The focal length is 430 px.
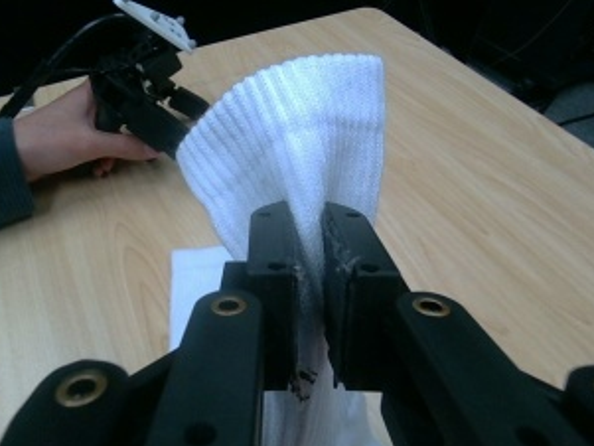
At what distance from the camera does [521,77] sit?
1.64 metres

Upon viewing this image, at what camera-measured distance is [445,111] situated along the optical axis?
504 mm

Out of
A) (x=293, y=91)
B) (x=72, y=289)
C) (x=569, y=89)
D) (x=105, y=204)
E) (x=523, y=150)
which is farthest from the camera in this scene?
(x=569, y=89)

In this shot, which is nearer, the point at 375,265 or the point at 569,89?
the point at 375,265

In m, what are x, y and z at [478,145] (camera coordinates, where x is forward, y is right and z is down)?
(0.470, 0.191, -0.083)

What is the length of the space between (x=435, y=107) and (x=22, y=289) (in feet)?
1.50

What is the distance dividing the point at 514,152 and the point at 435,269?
189 mm

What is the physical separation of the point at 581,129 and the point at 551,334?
1646 millimetres

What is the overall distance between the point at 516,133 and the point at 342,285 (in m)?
0.48

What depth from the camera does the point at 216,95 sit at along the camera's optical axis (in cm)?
50.0

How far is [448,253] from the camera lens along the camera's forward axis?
0.37m

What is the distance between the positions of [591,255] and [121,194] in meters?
0.42

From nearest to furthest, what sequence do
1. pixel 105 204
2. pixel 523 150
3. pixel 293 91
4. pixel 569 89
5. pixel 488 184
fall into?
pixel 293 91 → pixel 105 204 → pixel 488 184 → pixel 523 150 → pixel 569 89

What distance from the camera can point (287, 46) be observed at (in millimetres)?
583

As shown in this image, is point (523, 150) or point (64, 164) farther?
point (523, 150)

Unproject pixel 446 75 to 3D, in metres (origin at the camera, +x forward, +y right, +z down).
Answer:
(0.554, 0.187, -0.185)

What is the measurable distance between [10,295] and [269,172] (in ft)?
1.01

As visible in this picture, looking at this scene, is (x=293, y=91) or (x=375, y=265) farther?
(x=293, y=91)

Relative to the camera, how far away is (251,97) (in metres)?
0.10

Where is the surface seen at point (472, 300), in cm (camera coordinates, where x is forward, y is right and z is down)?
(34.6, 13.6, 6.1)

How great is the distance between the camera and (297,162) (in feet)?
0.32

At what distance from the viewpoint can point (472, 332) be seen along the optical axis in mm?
66

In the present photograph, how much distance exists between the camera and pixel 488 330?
13.03 inches
